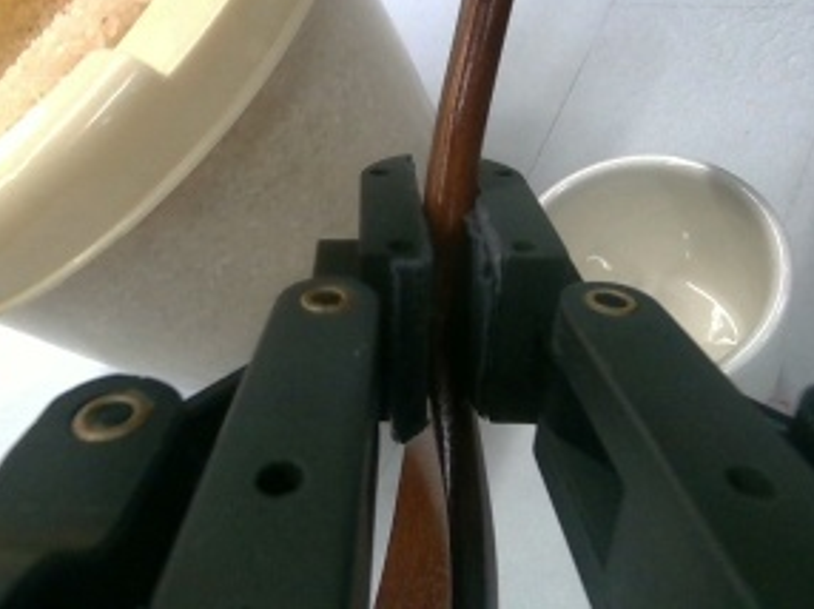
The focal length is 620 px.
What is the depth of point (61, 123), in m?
0.123
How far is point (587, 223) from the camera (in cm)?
16.7
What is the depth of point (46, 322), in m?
0.170
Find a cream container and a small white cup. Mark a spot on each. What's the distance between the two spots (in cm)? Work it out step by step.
Cream container: at (123, 229), depth ~ 13.3 cm
Small white cup: at (670, 231), depth ~ 16.3 cm
Gap in the image plane ~ 13.1 cm
Depth gap = 16.3 - 13.3 = 3.0 cm
Total distance = sqrt(gap in the image plane**2 + depth gap**2) = sqrt(13.1**2 + 3.0**2) = 13.4 cm
